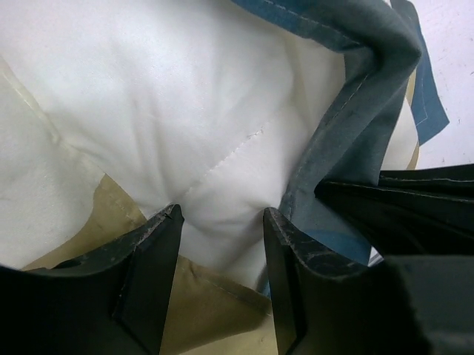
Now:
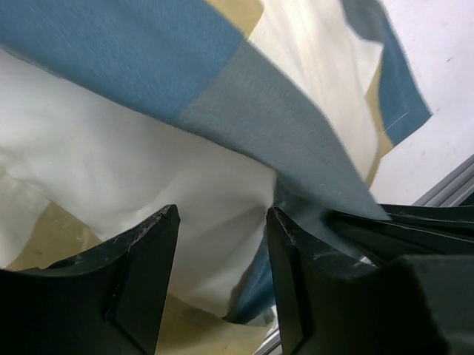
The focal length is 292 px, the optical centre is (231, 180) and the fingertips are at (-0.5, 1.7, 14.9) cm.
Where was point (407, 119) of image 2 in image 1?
[426, 124]
